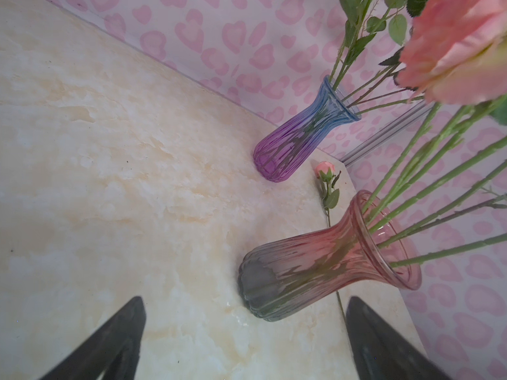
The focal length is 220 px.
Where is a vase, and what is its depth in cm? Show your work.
Position in the image: (287, 146)
Opposite edges: (256, 168), (343, 97)
Size in pixels = sqrt((343 - 256)^2 + (168 - 97)^2) = 112 px
True size: about 21.7 cm
Distance = focal length * true size / size in pixels = 220 * 21.7 / 112 = 42.6 cm
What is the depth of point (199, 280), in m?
0.307
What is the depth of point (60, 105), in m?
0.312
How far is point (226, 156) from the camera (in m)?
0.474
